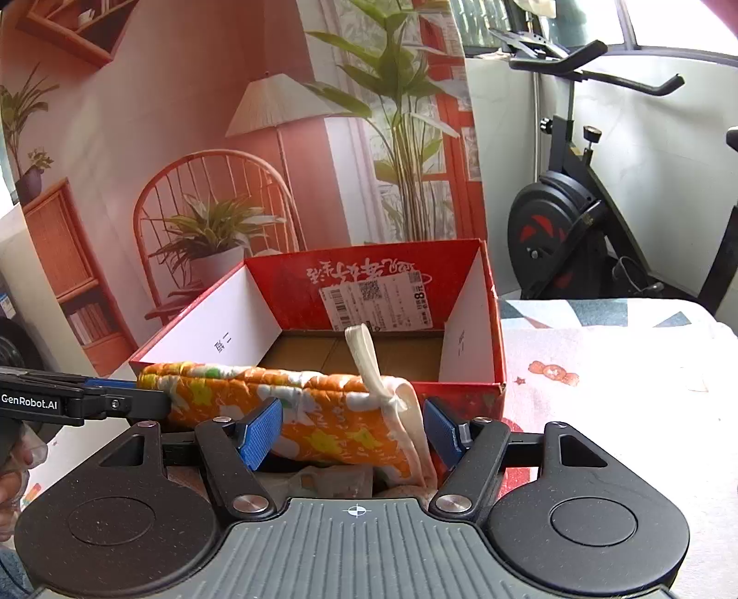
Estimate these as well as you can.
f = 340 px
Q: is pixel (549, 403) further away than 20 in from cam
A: no
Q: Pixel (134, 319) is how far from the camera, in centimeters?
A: 82 cm
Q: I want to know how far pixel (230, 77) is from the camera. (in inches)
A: 24 in
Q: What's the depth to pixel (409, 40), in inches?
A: 24 in
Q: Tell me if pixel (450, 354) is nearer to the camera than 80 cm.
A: yes
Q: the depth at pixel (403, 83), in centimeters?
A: 68 cm
